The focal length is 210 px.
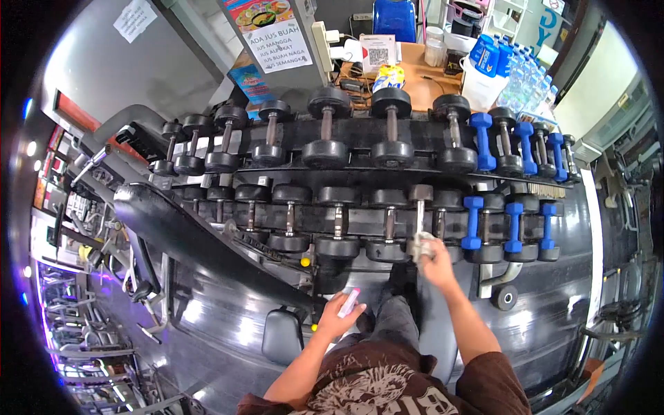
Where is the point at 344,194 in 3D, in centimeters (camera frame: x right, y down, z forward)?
(1.0, -5.7, 82.1)

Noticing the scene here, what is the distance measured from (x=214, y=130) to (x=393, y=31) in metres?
2.09

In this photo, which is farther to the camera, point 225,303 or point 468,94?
point 225,303

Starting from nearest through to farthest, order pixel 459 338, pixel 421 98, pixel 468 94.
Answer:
pixel 459 338 < pixel 468 94 < pixel 421 98

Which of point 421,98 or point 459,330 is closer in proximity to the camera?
point 459,330

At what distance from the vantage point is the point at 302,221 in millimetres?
984

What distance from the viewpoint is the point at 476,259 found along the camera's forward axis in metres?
0.73

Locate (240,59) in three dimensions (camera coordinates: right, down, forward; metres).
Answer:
(-0.608, -0.896, 0.935)

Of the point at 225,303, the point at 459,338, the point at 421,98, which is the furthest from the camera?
the point at 225,303

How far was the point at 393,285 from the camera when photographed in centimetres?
129.5

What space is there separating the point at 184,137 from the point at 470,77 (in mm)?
1366

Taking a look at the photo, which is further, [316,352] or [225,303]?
[225,303]

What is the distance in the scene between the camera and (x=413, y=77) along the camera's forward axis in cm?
84.6

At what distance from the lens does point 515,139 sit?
67.9cm

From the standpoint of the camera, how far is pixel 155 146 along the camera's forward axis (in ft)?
4.17

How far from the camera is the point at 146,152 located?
4.187ft

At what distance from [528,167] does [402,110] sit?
1.720 ft

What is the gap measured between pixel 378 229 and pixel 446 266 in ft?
1.53

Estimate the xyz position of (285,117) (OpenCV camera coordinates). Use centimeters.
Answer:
(-21.4, -35.1, 74.8)

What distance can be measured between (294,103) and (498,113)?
0.87 meters

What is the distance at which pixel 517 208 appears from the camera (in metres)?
0.62

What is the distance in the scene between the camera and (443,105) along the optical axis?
1.837ft

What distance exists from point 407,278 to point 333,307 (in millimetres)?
898
